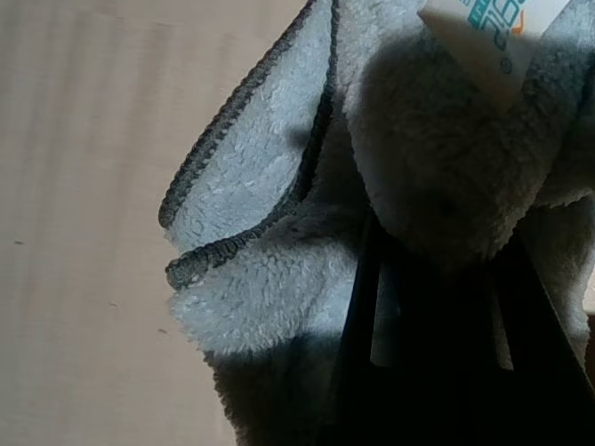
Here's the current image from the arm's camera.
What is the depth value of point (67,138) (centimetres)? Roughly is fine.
21
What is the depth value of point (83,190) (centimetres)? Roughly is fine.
21
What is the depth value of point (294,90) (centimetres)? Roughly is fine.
12
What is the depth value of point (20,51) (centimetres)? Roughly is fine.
21
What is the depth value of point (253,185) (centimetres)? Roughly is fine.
12
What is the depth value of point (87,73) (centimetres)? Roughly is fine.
20
